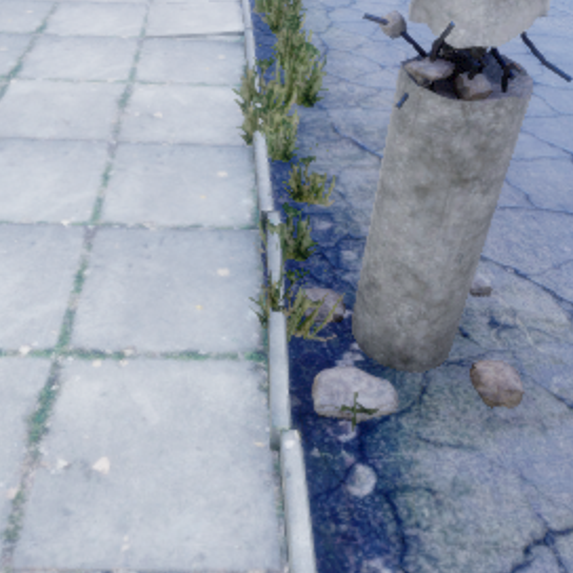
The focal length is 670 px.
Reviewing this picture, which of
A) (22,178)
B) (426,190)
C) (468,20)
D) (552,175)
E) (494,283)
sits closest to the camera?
(468,20)

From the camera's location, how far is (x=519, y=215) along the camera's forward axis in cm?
444

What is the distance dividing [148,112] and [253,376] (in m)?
2.66

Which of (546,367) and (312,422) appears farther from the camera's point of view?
(546,367)

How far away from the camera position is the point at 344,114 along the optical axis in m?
5.28

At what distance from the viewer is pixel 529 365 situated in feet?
11.5

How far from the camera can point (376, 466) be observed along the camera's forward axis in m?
2.98

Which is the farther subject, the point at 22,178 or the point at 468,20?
the point at 22,178

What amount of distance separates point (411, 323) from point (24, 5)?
5.69 m

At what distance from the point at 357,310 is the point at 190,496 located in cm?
118

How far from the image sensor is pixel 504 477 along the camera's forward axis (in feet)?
9.90

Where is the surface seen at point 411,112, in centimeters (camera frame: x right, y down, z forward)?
(48, -68, 258)

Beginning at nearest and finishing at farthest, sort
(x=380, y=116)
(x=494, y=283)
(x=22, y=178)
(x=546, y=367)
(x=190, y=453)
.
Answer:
(x=190, y=453), (x=546, y=367), (x=494, y=283), (x=22, y=178), (x=380, y=116)

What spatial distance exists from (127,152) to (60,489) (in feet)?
8.29

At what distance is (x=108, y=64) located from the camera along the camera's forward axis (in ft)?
18.5

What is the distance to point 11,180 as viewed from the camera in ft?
13.8

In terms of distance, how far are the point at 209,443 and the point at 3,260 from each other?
162 cm

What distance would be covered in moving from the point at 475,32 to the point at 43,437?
2.34 m

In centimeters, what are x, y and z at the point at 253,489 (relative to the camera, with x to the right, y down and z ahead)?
(-14, 77, 284)

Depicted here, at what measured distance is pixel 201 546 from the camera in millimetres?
2648

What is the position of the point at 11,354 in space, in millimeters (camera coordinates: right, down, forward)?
(-1300, 305, 3179)

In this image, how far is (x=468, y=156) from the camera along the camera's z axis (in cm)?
261

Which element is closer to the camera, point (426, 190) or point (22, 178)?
point (426, 190)
